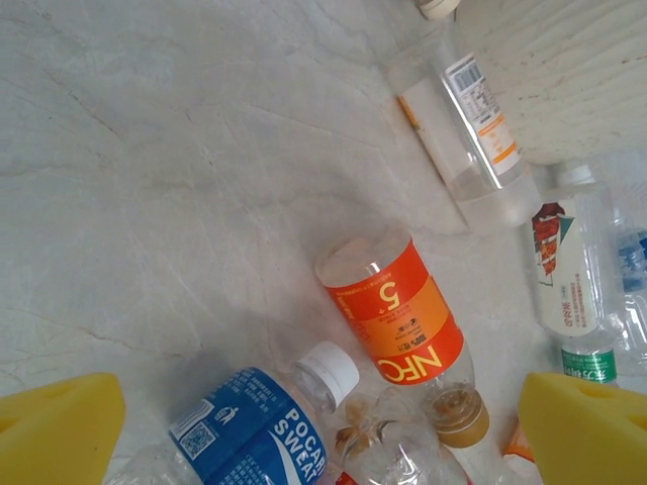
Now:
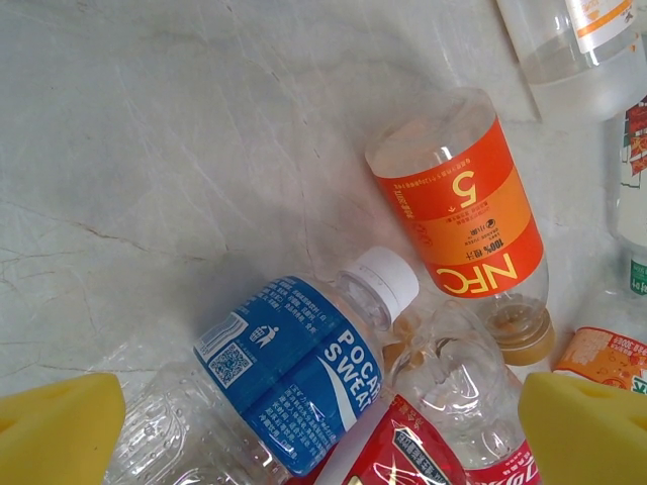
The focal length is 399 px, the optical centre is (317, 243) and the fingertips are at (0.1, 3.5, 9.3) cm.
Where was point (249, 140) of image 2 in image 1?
[222, 259]
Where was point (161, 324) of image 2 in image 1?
[141, 414]
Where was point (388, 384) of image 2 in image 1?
[337, 463]
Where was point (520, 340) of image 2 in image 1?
[458, 422]
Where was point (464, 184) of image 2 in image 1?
[388, 292]
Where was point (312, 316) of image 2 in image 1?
[265, 398]
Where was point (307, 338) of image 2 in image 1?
[261, 416]
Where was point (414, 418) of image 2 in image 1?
out of view
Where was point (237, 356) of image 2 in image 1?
[203, 432]
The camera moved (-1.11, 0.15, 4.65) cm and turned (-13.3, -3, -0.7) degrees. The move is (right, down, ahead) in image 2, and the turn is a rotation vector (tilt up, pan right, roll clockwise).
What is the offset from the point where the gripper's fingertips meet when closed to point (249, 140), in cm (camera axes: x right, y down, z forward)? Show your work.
In image 1: (222, 259)
Lens distortion: small
With the camera's turn undone = (222, 259) rotated by (13.3, 3, 0.7) degrees = (243, 165)
Parallax in y = 165 - 140 = 25 px
Pixels from centre = 165 - 243 = -78 px
Depth = (focal length · move down - pixels from centre · move ahead) / parallax = (399 · 0.15 - (-78) · 4.65) / 25 = (59.85 - (-362.7)) / 25 = 422.55 / 25 = 16.9 cm
Right of the camera = (x - centre x) · depth / focal length = (249 - 317) · 16.9 / 399 = -2.9 cm
Down from the camera = (y - centre y) · depth / focal length = (140 - 243) · 16.9 / 399 = -4.4 cm
From the fingertips = (right, down, depth) - fingertips = (-2.9, -4.4, 16.9) - (0.1, 3.5, 9.3) = (-3.0, -7.9, 7.6) cm
Would closing now pinch that exact spot? no
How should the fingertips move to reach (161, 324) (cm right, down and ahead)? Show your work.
In image 1: (141, 414)
Lens distortion: small, but there's too little parallax to triangulate reliably
Estimated depth ≈ 16.4 cm
Right of the camera = (x - centre x) · depth / focal length = (161 - 317) · 16.4 / 399 = -6.4 cm
Down from the camera = (y - centre y) · depth / focal length = (324 - 243) · 16.4 / 399 = 3.3 cm
From the fingertips = (right, down, depth) - fingertips = (-6.4, 3.3, 16.4) - (0.1, 3.5, 9.3) = (-6.5, -0.2, 7.1) cm
Would closing now pinch that exact spot? no
